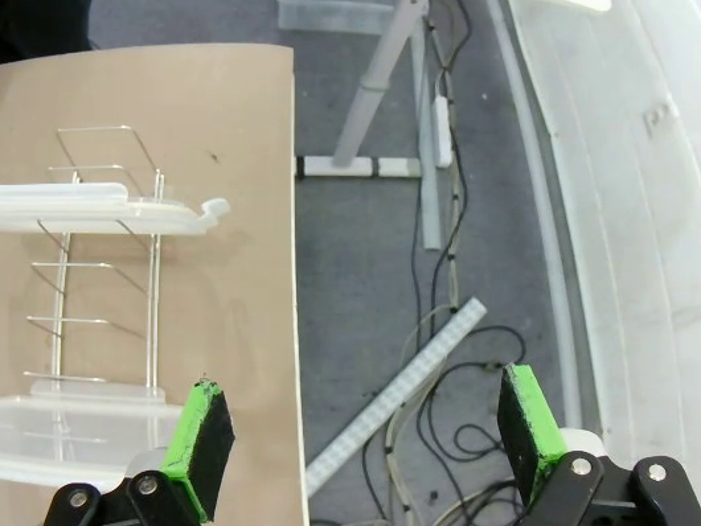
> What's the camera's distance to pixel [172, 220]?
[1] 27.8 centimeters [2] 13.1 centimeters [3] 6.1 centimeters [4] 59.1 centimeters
1
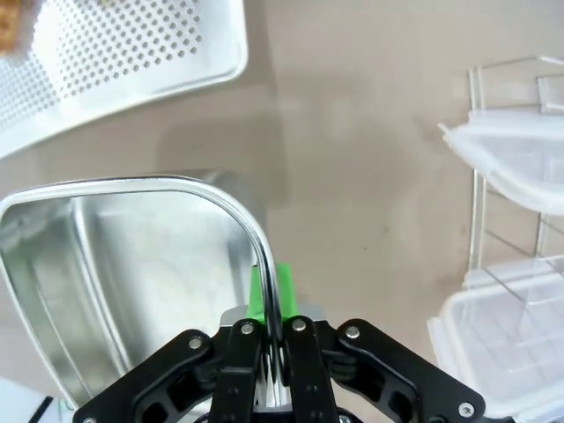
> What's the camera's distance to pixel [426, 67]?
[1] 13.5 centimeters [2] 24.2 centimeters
2
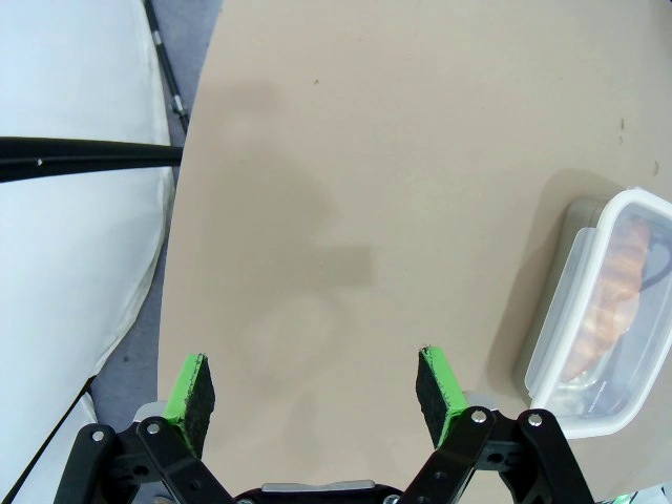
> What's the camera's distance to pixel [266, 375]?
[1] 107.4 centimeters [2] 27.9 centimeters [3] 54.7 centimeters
2
